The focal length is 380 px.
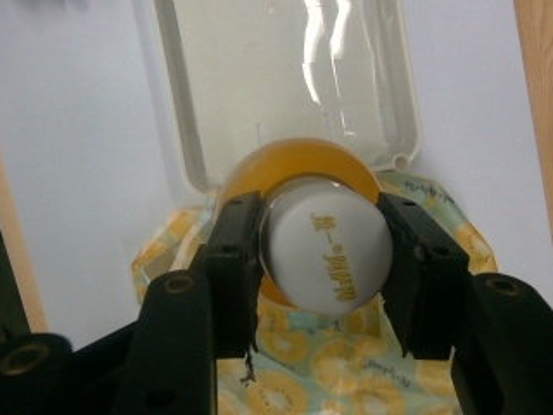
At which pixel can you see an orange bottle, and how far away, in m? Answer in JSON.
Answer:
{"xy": [330, 251], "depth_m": 0.089}

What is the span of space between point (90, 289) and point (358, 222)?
308 mm

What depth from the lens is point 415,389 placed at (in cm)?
28.2

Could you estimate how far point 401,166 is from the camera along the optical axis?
0.33 meters

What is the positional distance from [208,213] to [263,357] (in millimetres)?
117

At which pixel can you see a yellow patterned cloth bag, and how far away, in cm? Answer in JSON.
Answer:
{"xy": [330, 381], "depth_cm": 28.5}

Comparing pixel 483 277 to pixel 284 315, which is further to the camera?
pixel 284 315

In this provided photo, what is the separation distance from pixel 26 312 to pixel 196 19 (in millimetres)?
294

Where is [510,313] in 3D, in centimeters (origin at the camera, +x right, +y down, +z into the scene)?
(4.0, 1.8, 6.4)

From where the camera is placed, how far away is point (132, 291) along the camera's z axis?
333mm

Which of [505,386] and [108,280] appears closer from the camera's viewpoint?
[505,386]

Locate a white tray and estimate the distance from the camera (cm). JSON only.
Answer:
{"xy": [180, 113], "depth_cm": 32.5}

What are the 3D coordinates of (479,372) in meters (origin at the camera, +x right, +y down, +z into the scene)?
(0.038, 0.031, 0.069)

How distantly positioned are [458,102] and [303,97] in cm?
15.8

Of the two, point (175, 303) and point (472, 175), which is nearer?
point (175, 303)

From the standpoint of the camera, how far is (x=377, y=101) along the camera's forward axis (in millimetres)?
353

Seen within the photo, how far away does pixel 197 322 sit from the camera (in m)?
0.06

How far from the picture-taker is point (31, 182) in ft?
1.04

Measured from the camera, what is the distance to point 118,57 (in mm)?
320

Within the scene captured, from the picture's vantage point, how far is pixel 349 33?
345 mm
